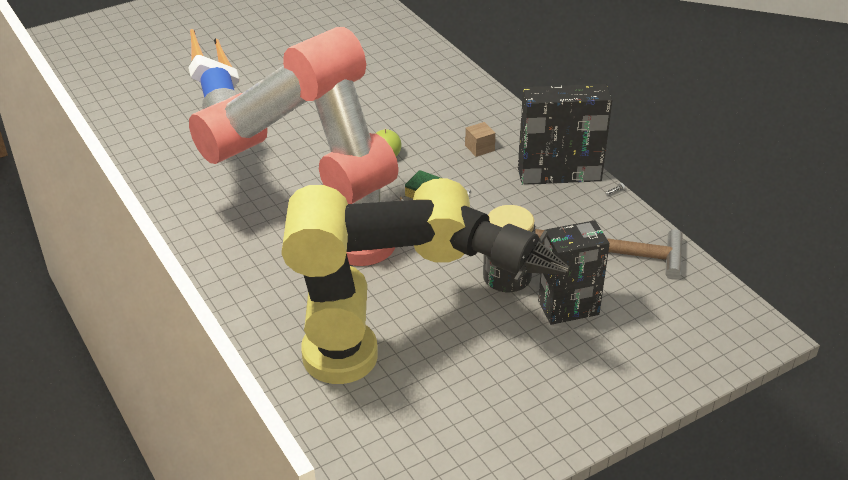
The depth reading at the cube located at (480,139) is 2.22 metres.
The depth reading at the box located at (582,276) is 1.82 metres.
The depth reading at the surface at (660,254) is 1.99 metres.
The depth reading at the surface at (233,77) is 2.07 metres.
